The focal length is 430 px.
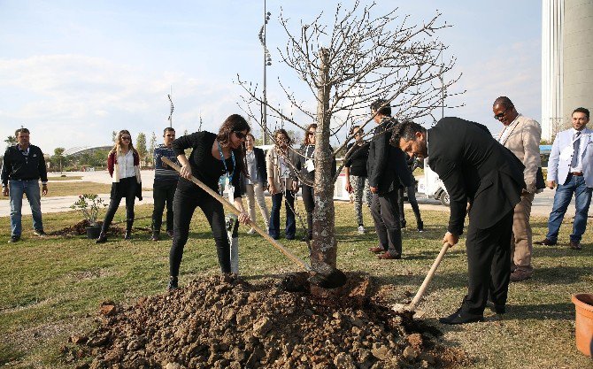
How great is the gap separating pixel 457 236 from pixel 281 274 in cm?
240

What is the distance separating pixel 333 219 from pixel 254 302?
4.49 ft

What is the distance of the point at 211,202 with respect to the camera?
4914 millimetres

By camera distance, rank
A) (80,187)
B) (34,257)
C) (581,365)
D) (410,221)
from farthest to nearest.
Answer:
(80,187)
(410,221)
(34,257)
(581,365)

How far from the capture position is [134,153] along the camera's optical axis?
846 cm

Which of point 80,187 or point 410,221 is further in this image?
point 80,187

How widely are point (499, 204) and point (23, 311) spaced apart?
15.8ft

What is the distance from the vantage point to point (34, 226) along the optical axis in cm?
888

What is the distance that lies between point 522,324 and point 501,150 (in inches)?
61.9

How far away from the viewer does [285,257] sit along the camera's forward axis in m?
6.42

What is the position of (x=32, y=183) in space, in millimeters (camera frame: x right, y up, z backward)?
(-5336, 18, -8625)

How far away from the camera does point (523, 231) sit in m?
5.13

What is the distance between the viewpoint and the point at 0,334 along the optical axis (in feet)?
12.8

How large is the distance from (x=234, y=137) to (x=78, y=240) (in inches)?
219

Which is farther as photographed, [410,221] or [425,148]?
[410,221]

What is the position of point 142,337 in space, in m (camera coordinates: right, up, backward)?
(-1.24, -1.23, -3.43)

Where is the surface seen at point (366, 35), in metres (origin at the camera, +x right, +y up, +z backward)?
(0.68, 1.44, -4.13)

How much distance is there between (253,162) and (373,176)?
3087 mm

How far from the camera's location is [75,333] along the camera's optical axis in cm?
385

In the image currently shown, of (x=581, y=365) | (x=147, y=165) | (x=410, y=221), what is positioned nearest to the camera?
(x=581, y=365)

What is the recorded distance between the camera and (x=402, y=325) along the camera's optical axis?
12.0 ft

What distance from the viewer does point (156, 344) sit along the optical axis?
3279 millimetres

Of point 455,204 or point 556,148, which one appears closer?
point 455,204
